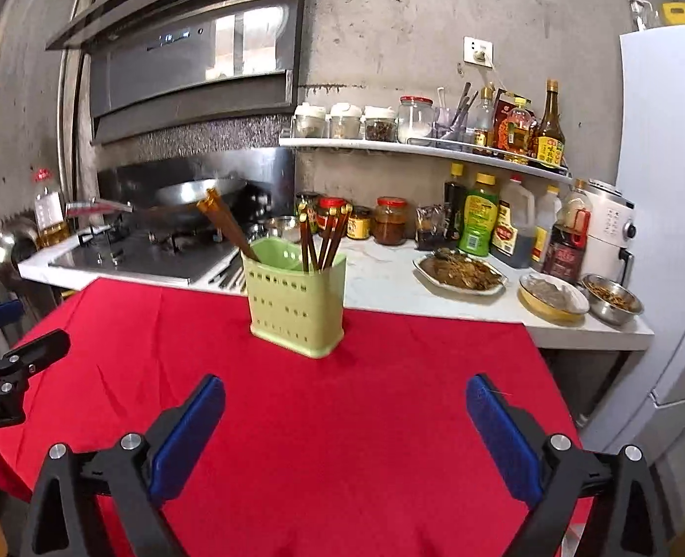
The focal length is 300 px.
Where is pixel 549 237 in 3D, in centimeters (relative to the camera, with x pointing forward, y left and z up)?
(71.2, -58.5, 12.4)

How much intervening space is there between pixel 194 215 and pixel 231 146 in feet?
1.085

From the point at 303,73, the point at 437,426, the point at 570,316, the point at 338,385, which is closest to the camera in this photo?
the point at 437,426

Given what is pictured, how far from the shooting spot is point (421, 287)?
0.644 metres

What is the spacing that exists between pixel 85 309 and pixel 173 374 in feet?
1.141

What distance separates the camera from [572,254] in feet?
2.002

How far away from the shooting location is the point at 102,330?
1.411ft

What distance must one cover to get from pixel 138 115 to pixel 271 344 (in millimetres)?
1010

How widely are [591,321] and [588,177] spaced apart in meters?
0.532

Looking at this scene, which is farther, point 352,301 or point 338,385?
point 352,301

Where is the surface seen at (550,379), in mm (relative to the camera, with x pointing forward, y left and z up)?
(375, -326, -154)

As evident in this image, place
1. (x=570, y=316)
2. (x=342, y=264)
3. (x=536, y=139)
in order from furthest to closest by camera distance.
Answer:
1. (x=536, y=139)
2. (x=570, y=316)
3. (x=342, y=264)

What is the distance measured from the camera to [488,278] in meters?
0.644

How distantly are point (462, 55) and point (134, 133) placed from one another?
3.701ft

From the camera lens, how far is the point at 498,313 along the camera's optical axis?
1.823ft

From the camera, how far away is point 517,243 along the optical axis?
751 mm

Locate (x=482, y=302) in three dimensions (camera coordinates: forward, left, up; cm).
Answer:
(59.0, -29.6, -4.8)

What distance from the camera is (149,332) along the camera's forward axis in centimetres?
44.4

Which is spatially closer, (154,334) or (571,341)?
(154,334)

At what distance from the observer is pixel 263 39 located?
65.3 cm

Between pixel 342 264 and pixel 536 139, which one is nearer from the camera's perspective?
pixel 342 264

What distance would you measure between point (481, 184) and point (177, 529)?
3.125 feet

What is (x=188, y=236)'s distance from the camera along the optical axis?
0.761 m
